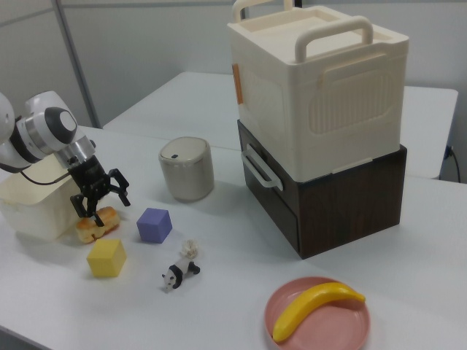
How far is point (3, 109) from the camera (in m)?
0.735
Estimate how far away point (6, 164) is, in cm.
95.3
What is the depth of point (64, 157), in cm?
105.7
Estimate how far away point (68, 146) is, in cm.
104.8
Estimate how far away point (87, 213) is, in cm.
109.3
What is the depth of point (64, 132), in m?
0.966
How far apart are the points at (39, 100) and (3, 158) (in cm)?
16.0
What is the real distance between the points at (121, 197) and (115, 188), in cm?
3.8
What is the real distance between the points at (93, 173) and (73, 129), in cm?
13.5
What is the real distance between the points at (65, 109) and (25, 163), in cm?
16.3
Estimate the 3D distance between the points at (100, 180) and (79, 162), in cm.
7.7
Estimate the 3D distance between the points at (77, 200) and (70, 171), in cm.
7.4
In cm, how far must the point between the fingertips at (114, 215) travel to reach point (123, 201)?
4.6
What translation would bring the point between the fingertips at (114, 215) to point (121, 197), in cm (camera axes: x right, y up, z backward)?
1.2, 4.7, -1.9
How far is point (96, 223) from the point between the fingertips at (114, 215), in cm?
5.9
